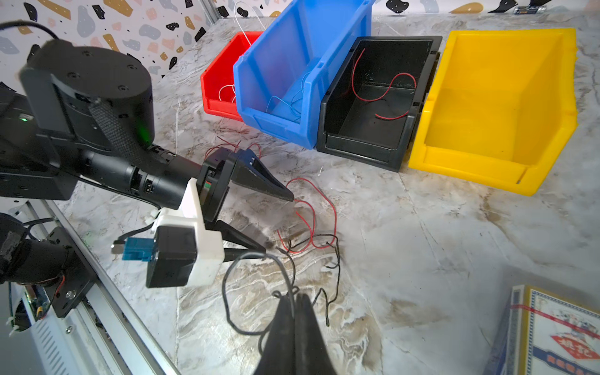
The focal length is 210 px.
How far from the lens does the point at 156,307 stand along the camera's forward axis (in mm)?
308

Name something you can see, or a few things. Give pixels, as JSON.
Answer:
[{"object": "thin black cable", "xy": [338, 263]}, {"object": "blue-and-white printed cardboard box", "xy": [558, 331]}]

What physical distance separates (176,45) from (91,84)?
0.735m

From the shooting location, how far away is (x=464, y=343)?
20.1 centimetres

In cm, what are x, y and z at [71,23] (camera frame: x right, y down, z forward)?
(-55.6, -37.5, 51.9)

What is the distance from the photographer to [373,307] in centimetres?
23.4

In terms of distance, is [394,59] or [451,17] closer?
[394,59]

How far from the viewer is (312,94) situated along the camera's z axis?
279 millimetres

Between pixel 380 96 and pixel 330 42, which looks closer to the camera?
pixel 380 96

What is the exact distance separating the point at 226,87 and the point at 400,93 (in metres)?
0.356

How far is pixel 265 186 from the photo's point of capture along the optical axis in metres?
0.230

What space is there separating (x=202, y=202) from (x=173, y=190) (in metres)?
0.029

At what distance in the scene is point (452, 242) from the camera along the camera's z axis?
24.1 centimetres

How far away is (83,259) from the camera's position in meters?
0.383

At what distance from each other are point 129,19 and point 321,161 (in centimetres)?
71.0

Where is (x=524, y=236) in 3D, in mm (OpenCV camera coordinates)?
(246, 50, 225)

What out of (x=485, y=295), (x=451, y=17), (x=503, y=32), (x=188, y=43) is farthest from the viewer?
(x=188, y=43)

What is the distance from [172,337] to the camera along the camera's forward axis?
0.925ft
